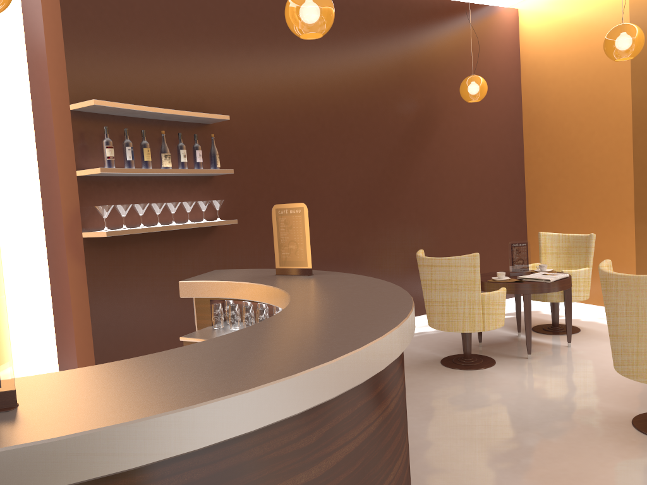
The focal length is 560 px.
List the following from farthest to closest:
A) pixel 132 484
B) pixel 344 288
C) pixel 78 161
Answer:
pixel 78 161
pixel 344 288
pixel 132 484

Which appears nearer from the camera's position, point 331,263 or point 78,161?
point 78,161

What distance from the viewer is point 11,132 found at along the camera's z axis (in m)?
4.22

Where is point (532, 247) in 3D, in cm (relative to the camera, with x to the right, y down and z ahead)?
(272, 7, 731)

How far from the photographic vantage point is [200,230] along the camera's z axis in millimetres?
4738

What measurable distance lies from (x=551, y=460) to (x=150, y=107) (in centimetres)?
346

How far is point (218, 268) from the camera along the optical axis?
16.0 feet

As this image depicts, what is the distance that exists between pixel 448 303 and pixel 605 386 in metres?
1.30

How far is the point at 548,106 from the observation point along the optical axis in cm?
687

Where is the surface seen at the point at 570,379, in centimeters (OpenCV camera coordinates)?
(193, 107, 439)

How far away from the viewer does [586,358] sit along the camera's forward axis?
4886 mm

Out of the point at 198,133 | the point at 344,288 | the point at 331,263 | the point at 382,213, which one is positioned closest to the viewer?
the point at 344,288

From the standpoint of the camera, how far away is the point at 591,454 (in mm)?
3148

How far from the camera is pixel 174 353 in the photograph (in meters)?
1.63

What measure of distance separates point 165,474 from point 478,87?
5.64 meters

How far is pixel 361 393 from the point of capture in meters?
1.66

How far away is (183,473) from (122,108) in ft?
10.5

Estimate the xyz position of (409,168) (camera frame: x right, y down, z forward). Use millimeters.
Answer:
(984, -853, 6440)

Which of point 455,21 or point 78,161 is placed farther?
point 455,21

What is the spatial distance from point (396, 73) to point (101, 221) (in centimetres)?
377

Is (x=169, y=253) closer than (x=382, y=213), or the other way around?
(x=169, y=253)

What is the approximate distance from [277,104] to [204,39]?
917 mm

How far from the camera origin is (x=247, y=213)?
5.13m
